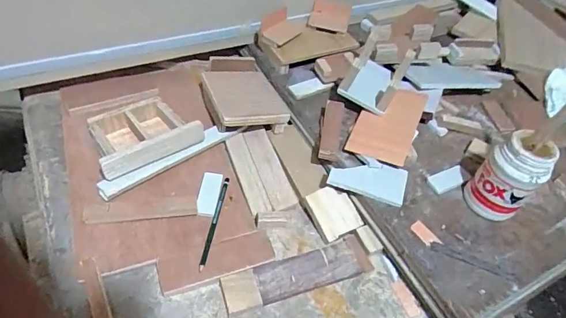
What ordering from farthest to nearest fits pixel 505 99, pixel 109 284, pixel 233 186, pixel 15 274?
1. pixel 505 99
2. pixel 233 186
3. pixel 109 284
4. pixel 15 274

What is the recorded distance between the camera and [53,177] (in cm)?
61.8

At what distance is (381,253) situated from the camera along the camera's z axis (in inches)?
22.95

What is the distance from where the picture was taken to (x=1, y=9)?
1.938ft

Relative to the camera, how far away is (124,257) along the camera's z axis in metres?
0.54

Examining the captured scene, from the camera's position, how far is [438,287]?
526mm

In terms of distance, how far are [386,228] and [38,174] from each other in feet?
1.79

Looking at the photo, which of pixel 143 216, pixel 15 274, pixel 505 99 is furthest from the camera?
pixel 505 99

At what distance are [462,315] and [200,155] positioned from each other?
452 millimetres

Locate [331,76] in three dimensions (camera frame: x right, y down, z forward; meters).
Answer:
(0.090, -0.151, 0.723)

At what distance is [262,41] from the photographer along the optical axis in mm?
785

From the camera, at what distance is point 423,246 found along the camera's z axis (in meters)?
0.55

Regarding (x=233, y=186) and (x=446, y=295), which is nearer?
(x=446, y=295)

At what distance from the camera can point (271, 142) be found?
68.1 cm

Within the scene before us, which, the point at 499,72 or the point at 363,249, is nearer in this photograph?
the point at 363,249

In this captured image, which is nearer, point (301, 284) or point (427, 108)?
point (301, 284)

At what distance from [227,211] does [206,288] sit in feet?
0.39

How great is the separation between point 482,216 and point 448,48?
0.35 metres

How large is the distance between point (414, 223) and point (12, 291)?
48.8cm

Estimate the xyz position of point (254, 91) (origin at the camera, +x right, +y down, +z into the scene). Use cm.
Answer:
(-5.4, -12.7, 74.2)

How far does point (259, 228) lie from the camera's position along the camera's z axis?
0.59 metres

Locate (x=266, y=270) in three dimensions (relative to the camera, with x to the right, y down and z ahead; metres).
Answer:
(-0.023, 0.156, 0.548)

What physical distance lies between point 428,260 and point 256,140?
0.34m
